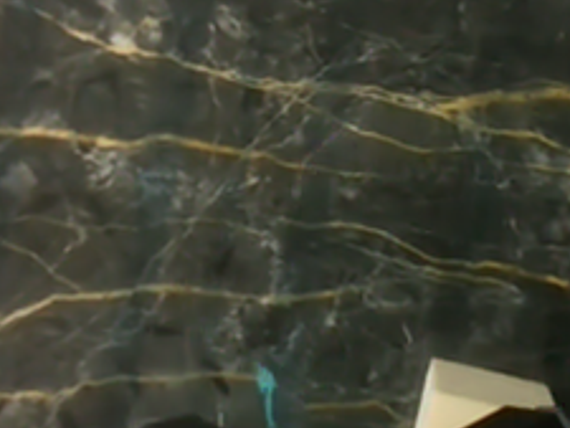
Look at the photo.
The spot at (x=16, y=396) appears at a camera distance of 11.9 inches.
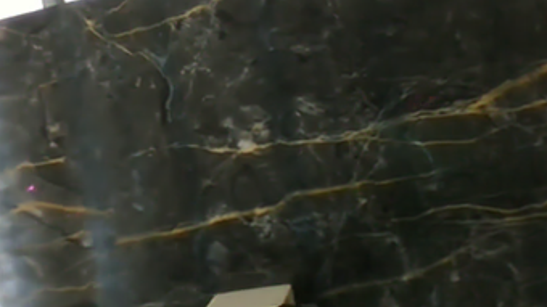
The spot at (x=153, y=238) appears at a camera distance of 11.2 inches.
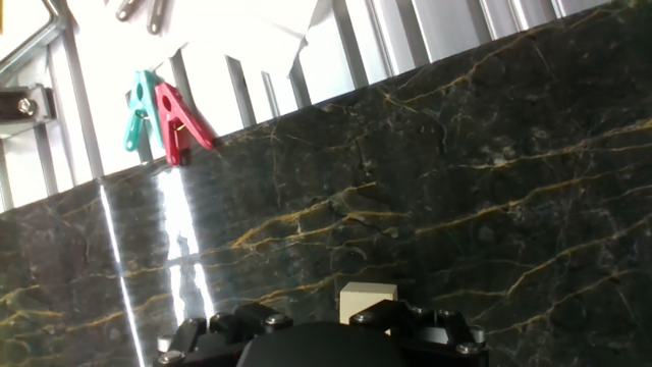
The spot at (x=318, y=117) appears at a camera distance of 11.8 inches.
